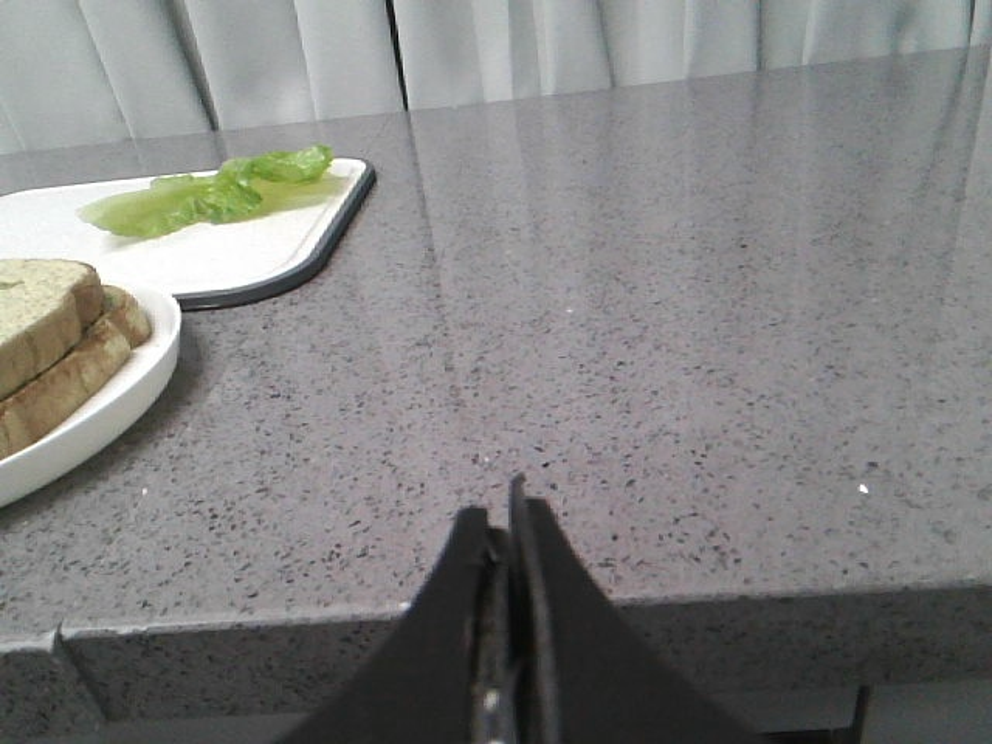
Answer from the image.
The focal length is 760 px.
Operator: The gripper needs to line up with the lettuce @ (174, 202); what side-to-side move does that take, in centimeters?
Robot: 20.9 centimeters left or so.
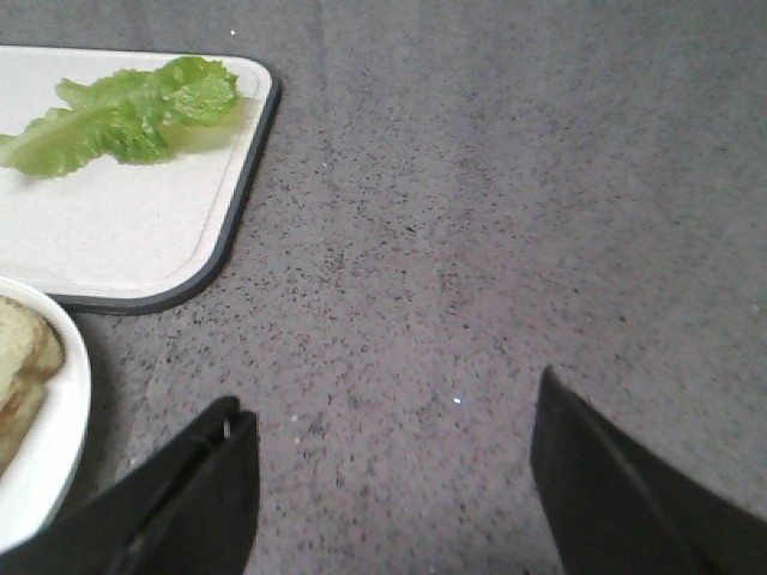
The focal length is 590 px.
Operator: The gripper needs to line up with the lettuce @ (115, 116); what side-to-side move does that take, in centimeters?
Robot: 17.9 centimeters left or so.
